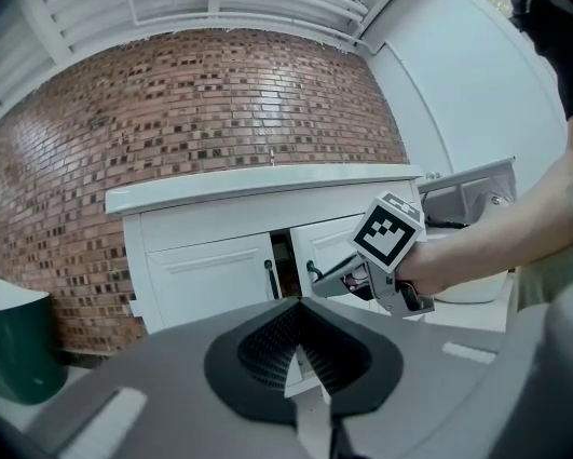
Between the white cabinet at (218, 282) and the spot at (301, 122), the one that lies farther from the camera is the spot at (301, 122).
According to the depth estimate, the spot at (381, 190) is 488mm from the camera.
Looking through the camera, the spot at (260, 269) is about 380mm away.
